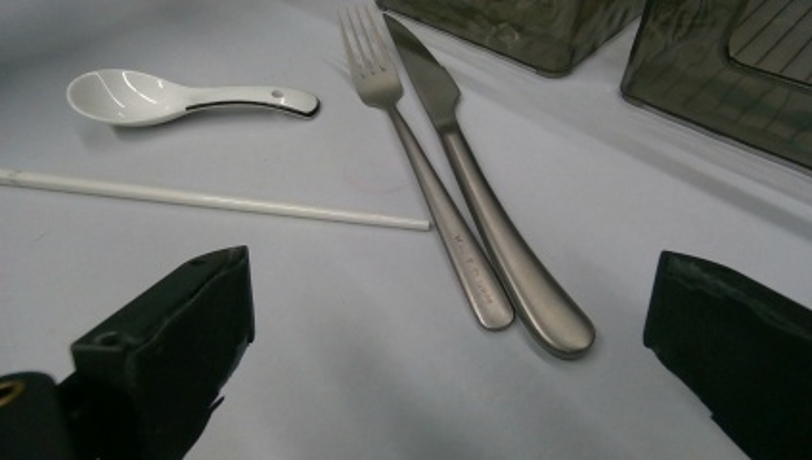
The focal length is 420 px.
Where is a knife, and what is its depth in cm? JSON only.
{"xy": [556, 321], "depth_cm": 13.2}
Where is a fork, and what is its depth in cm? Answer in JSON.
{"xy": [374, 71], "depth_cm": 23.3}
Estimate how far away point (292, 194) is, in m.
0.19
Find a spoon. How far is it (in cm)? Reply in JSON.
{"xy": [125, 98], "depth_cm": 23.0}
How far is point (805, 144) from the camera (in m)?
0.15
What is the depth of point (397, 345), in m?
0.14
